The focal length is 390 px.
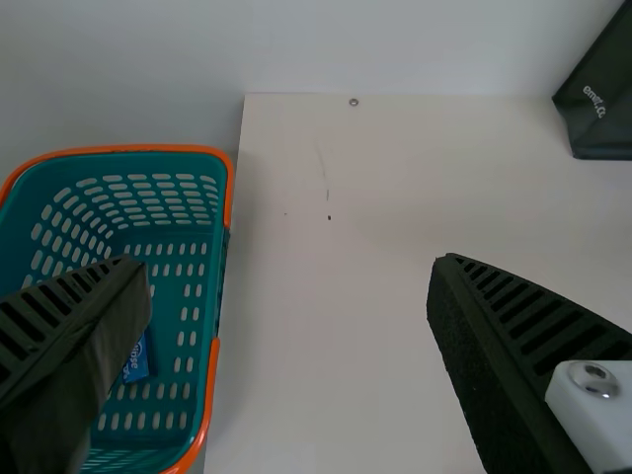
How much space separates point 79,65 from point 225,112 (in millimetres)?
212

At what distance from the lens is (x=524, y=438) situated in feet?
0.21

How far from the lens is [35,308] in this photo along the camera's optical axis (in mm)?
85

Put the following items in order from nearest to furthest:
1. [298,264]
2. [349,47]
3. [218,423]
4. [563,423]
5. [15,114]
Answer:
[563,423] < [218,423] < [298,264] < [349,47] < [15,114]

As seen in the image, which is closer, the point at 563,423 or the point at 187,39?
the point at 563,423

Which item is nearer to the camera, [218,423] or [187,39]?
[218,423]

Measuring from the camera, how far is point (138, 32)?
50.1 cm

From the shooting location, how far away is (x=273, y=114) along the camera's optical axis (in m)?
0.58

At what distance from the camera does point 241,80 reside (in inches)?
22.58

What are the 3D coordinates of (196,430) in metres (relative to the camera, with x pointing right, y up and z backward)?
(-0.106, -0.175, -0.336)

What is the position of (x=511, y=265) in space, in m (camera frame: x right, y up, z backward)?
(0.241, -0.042, -0.473)

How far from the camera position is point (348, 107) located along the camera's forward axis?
0.58 m

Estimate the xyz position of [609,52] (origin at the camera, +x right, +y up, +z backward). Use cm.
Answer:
(37.7, 22.9, -49.0)

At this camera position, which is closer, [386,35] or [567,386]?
[567,386]

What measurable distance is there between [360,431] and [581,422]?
14.69 inches

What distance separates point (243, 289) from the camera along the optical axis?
0.46 metres

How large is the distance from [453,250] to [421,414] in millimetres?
196

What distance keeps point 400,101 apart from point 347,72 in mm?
95

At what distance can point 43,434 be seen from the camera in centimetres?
6.8

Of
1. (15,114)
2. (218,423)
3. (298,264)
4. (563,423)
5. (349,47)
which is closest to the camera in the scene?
(563,423)

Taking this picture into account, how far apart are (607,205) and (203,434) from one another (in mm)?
562

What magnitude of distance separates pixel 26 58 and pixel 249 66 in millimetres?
308

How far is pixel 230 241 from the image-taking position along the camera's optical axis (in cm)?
48.6
